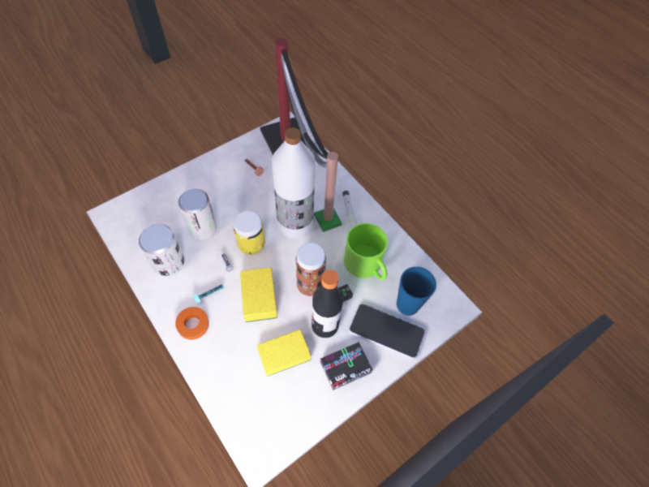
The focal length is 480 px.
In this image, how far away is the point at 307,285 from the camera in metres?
1.020

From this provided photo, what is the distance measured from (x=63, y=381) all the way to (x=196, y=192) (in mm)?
1010

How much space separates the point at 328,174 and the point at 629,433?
141.4 centimetres

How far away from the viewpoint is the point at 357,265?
3.462 ft

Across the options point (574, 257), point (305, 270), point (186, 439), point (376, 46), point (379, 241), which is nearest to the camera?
point (305, 270)

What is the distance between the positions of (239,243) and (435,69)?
1854mm

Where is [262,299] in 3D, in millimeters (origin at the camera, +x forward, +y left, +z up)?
(1025, 133, -119)

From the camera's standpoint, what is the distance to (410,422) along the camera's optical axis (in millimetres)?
1596

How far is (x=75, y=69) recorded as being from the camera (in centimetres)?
240.3

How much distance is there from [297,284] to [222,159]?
0.429 meters

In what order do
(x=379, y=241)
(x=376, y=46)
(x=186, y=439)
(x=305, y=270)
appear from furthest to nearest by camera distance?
1. (x=376, y=46)
2. (x=186, y=439)
3. (x=379, y=241)
4. (x=305, y=270)

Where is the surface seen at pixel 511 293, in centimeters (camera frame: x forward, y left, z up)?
(185.4, -72.6, -19.4)

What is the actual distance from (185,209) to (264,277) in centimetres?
22.5

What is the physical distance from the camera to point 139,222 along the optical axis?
115.5cm

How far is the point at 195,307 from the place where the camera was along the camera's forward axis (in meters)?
1.029

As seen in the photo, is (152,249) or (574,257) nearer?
(152,249)

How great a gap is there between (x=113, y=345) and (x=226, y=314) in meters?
0.864

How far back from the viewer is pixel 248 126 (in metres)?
2.250

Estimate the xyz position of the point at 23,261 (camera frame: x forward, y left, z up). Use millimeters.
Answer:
(1846, 1165, -71)

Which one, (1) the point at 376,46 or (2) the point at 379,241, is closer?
(2) the point at 379,241

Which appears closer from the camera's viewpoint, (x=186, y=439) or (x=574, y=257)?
(x=186, y=439)

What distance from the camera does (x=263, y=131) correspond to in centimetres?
130.0

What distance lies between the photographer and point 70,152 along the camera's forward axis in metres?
2.128
